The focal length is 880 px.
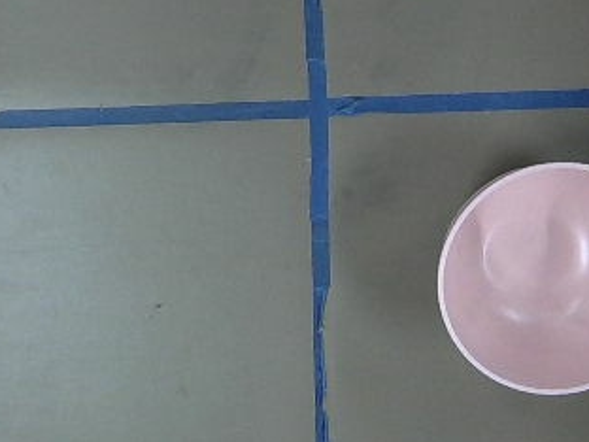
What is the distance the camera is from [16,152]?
473 millimetres

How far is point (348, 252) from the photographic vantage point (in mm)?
488

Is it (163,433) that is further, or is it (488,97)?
(163,433)

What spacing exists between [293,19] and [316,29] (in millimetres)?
13

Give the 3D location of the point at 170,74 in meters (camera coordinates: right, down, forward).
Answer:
(-0.066, -0.078, 0.465)

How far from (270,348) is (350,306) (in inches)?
1.99

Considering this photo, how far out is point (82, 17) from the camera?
45.8 centimetres

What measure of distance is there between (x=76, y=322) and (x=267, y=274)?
111 mm

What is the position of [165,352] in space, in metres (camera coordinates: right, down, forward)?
(-0.073, 0.074, 0.500)

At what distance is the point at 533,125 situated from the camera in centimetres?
47.3

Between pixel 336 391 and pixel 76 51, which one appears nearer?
pixel 76 51

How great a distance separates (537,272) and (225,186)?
178mm

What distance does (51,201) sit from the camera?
0.480m

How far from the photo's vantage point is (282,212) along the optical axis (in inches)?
18.98

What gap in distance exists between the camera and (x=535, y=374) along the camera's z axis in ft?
1.513

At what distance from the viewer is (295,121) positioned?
1.545ft

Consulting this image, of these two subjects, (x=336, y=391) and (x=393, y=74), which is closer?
(x=393, y=74)

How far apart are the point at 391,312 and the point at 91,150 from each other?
189mm

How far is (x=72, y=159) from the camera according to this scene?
0.475 m

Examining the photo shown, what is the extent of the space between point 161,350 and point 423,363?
148 millimetres

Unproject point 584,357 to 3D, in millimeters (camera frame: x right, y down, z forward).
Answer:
(152, 72, 468)
